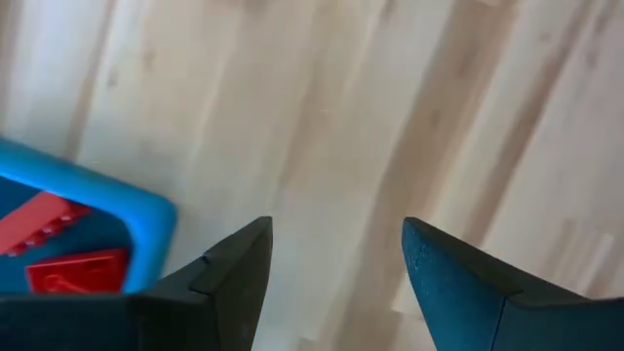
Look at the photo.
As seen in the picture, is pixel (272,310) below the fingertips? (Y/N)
Y
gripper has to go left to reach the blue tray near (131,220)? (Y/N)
Y
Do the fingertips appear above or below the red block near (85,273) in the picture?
above
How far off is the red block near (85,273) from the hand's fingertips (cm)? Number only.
21.3
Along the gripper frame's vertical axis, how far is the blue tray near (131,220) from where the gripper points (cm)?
down by 5.0
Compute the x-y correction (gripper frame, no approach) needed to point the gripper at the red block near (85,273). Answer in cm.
left by 17.4, down by 8.5
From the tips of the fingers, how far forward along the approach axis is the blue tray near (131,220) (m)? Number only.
0.104
